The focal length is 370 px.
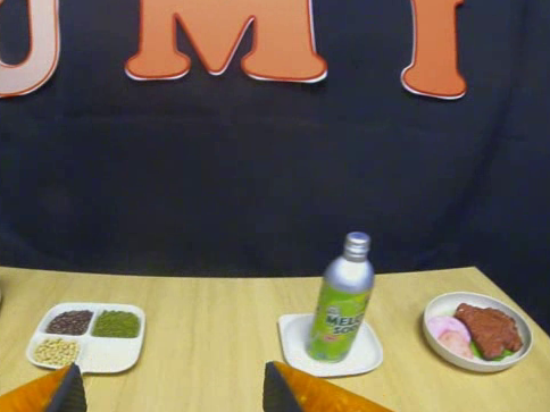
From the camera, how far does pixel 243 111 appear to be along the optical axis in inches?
26.32

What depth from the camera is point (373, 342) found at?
0.510m

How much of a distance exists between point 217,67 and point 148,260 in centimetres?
48.3

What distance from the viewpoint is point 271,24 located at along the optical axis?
60.4 centimetres

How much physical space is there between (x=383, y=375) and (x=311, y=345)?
0.115m

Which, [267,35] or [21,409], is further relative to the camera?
[267,35]

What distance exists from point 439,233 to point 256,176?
0.451 metres

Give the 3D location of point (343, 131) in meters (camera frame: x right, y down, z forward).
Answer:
(0.137, -0.162, 0.698)

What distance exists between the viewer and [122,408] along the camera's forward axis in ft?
1.114

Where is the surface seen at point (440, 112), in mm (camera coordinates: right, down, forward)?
(353, -216, 699)

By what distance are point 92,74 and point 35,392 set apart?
686 millimetres

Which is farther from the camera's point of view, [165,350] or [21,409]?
[165,350]

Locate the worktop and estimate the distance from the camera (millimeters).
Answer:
[200,363], 445 millimeters

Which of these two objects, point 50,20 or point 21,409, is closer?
point 21,409

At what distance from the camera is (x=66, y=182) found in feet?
2.259

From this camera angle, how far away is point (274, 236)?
769mm

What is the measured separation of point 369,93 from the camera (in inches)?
26.50

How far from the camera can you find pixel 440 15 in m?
0.615
